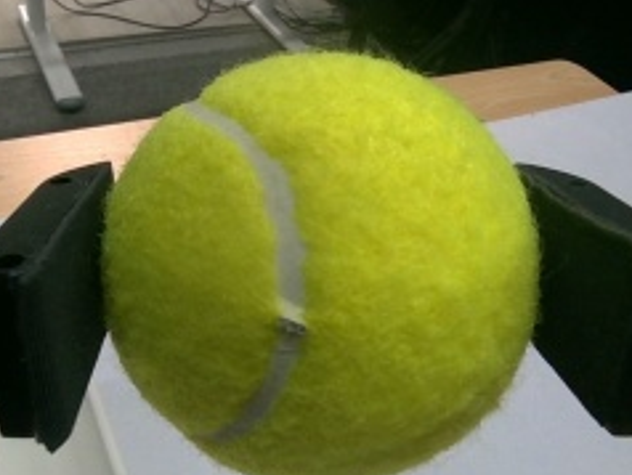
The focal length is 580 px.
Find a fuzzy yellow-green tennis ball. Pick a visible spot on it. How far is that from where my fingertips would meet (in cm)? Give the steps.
Where the fingertips would meet: at (298, 227), depth ≈ 10.8 cm
Fuzzy yellow-green tennis ball: at (322, 245), depth ≈ 7.3 cm
Ahead = object depth - fingertip depth = 7.3 - 10.8 = -3.5 cm
Right of the fingertips ≈ 0.1 cm
Down from the fingertips ≈ 0.4 cm
Straight-line distance = sqrt(ahead^2 + right^2 + down^2) = sqrt((-3.5)^2 + 0.1^2 + 0.4^2) = 3.5 cm
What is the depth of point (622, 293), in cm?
8.0
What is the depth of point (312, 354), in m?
0.074
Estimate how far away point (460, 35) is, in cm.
161.9
